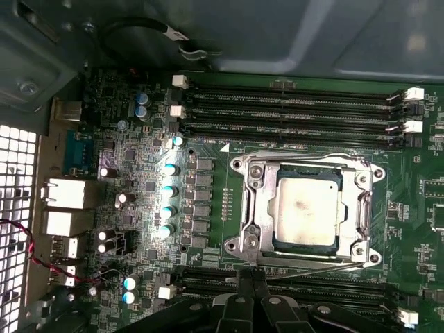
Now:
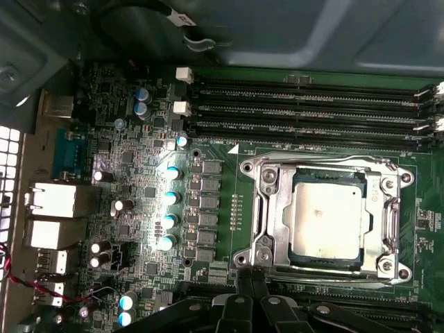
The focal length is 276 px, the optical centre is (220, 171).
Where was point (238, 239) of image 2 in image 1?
[229, 228]
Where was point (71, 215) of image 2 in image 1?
[81, 207]
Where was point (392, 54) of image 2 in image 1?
[365, 63]
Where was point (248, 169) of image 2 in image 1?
[237, 166]
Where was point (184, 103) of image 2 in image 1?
[180, 107]
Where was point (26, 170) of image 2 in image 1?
[41, 167]
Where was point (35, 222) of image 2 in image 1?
[49, 213]
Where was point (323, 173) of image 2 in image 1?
[305, 169]
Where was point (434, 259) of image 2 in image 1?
[402, 245]
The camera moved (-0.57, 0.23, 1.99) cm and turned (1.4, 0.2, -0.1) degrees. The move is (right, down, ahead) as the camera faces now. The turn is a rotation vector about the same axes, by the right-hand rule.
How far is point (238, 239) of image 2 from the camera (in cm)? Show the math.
Same point in image 1: (229, 228)
Lens distortion: small
With the camera's turn undone = (229, 228) rotated by (-1.4, -0.2, 0.1) degrees = (228, 235)
Shift in x = 228 - 238 = -10 px
Pixels from centre = 228 - 220 = 8 px
Depth = (focal length * move right - pixels from centre * move ahead) / shift = (276 * (-0.57) - 8 * 1.99) / (-10) = (-157.32 - 15.92) / (-10) = -173.24 / (-10) = 17.3 cm
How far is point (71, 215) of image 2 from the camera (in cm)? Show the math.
Same point in image 1: (81, 207)
Lens distortion: small
With the camera's turn undone = (81, 207) rotated by (-1.4, -0.2, 0.1) degrees = (79, 214)
Shift in x = 79 - 71 = 8 px, too small to triangulate
Depth by eye: about 14.2 cm
